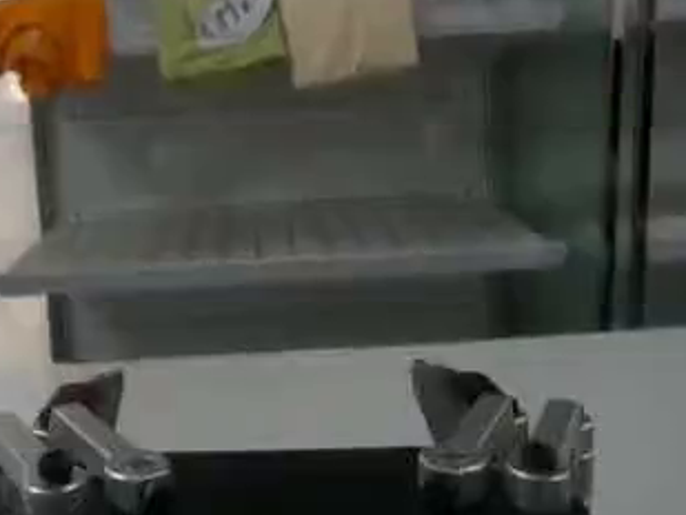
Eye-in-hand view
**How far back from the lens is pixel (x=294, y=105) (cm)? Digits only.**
145.8

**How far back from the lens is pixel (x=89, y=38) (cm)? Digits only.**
103.5

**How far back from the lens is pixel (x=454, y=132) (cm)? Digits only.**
150.0

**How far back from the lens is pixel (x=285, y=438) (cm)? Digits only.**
48.1

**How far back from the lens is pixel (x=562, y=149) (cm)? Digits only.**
122.4

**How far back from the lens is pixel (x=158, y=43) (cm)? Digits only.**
105.1

